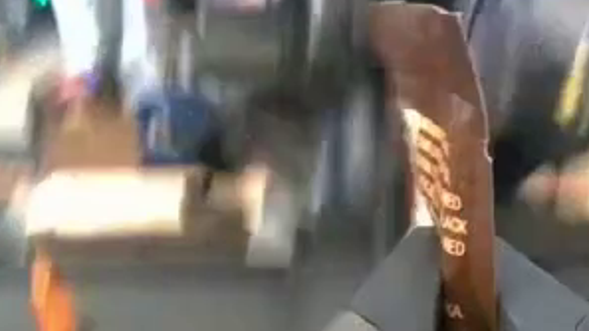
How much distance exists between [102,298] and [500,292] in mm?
661

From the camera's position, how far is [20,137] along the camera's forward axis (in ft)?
10.979

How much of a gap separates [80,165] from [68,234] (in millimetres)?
1805

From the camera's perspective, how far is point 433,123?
0.087 meters

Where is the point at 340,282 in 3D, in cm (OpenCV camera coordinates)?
(4.9, 12.0, 66.4)

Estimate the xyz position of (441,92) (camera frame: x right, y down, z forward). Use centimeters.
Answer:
(2.0, -1.0, 8.4)

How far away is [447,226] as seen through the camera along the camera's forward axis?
85 millimetres

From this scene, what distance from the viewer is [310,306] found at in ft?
2.094

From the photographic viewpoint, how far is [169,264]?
73.1 cm

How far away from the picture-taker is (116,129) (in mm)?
2465

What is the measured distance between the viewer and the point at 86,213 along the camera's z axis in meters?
0.828

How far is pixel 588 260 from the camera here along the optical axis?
646 millimetres

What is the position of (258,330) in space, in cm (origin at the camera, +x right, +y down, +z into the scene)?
(-3.1, 15.5, 61.9)

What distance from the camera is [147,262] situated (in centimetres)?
73.6
